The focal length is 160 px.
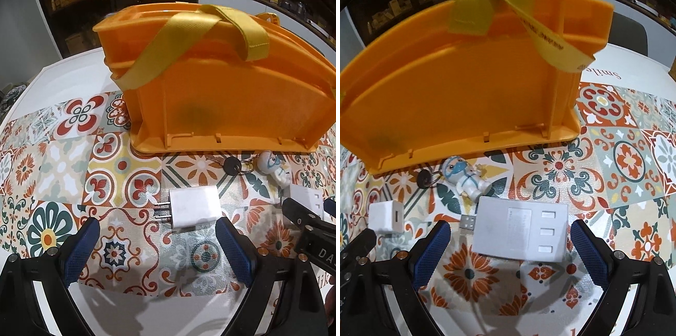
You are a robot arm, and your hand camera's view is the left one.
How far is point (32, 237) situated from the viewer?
0.454 feet

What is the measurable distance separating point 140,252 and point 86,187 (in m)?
0.098

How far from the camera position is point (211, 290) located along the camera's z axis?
0.120 m

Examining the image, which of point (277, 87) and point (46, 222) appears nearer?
point (277, 87)

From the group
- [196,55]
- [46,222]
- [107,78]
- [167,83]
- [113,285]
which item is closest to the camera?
[196,55]

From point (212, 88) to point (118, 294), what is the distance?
0.209 m

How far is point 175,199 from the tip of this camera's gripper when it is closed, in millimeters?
23

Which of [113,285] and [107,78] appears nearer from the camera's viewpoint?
[113,285]

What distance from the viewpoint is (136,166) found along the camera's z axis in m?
0.182

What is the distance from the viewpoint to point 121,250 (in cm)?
14.0

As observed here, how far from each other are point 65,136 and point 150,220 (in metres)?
0.184

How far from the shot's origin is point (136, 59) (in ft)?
0.249

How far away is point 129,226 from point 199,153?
115 millimetres

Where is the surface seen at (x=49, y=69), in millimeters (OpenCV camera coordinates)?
(-406, -358, 362)

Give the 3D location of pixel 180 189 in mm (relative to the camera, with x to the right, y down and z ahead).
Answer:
(12, 20, 145)

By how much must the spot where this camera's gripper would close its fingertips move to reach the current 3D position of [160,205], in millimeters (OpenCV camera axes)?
(1, -3, 33)

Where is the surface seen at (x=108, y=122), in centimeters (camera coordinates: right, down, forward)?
(-8.6, -6.8, 21.4)

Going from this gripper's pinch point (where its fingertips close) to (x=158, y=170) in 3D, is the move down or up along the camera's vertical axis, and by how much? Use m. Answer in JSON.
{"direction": "up", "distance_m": 0.038}

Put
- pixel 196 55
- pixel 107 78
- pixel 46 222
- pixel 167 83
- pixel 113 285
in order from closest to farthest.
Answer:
pixel 196 55 → pixel 167 83 → pixel 113 285 → pixel 46 222 → pixel 107 78

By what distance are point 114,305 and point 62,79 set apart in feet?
1.574

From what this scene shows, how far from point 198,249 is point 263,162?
0.393ft

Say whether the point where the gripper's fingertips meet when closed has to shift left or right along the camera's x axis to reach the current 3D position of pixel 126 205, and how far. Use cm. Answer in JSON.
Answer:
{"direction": "left", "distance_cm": 3.5}

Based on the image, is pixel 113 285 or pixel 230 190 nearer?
pixel 113 285

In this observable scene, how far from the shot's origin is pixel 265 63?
79mm

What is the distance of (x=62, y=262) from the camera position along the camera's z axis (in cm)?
5.8

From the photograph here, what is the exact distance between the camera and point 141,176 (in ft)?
0.577

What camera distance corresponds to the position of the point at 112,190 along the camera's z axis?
169 millimetres
